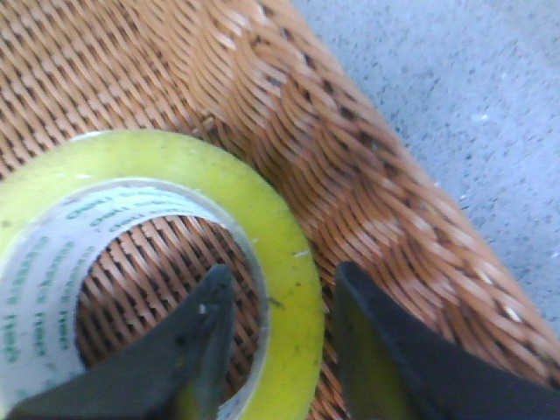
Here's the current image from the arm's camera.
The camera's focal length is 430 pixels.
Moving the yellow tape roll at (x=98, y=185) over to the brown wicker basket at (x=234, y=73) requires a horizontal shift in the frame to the right.
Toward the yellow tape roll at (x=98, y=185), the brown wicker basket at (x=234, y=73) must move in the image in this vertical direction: down.
